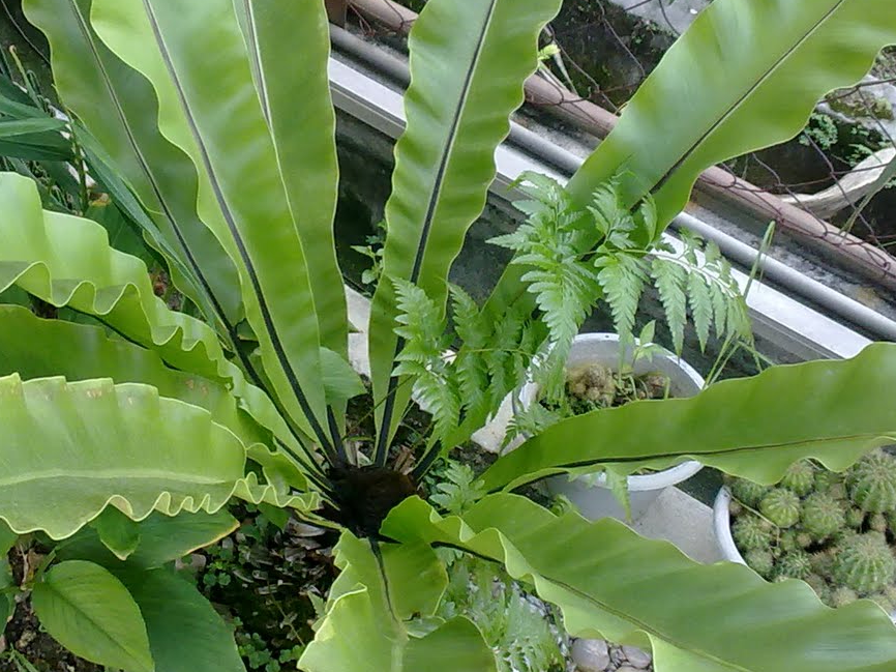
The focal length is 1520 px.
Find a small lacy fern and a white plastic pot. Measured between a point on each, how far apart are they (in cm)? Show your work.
Small lacy fern: pixel (561, 303), depth ≈ 111.7 cm
White plastic pot: pixel (738, 557), depth ≈ 141.4 cm
Gap in the image plane ≈ 31.2 cm
Depth gap = 141.4 − 111.7 = 29.7 cm
Total distance = √(gap in the image plane² + depth gap²) = √(31.2² + 29.7²) = 43.1 cm
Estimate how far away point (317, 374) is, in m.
1.290
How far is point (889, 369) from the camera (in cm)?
106.3
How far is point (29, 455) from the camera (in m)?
0.918
